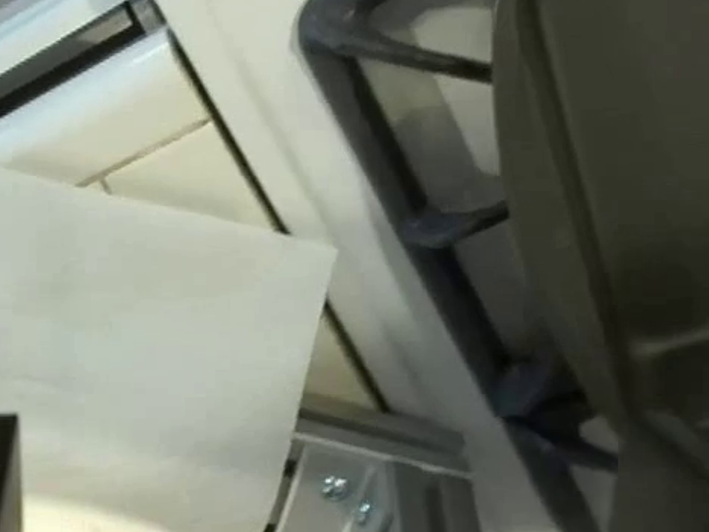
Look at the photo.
<question>What is the depth value of pixel x=274, y=82?
Options: 12.5 centimeters | 24.8 centimeters | 49.1 centimeters | 97.4 centimeters</question>
<answer>49.1 centimeters</answer>
<question>How far does pixel x=141, y=510 lie from the point of view of this shot?
Options: 52.0 centimeters | 89.2 centimeters | 30.4 centimeters</question>
<answer>52.0 centimeters</answer>
<question>Check whether the distance from the camera to pixel x=76, y=55 is below 120 centimeters.
Options: Yes | No</question>
<answer>Yes</answer>
<question>distance from camera to pixel x=144, y=8?
Options: 31.2 centimeters | 90.4 centimeters | 153.8 centimeters | 53.1 centimeters</question>
<answer>53.1 centimeters</answer>
<question>Tell me how far it is between pixel x=668, y=237 and pixel x=144, y=8.
Options: 54.3 centimeters | 11.9 centimeters | 5.6 centimeters | 25.4 centimeters</question>
<answer>25.4 centimeters</answer>
<question>Pixel x=0, y=276 — depth?
Options: 49.4 centimeters | 25.5 centimeters | 95.6 centimeters</question>
<answer>49.4 centimeters</answer>
